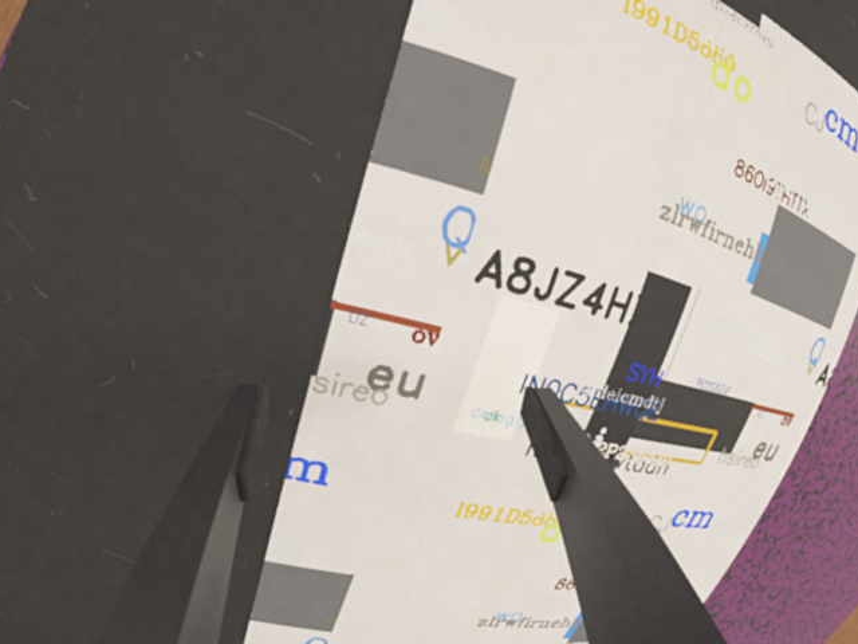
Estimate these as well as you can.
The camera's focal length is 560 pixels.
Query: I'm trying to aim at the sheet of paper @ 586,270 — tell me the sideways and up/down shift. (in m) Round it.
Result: Move the gripper 0.06 m to the right and 0.03 m up.
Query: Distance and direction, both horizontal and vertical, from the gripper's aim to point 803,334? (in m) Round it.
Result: Move the gripper 0.16 m to the right and 0.00 m up.
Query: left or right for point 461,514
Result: I'd say right.
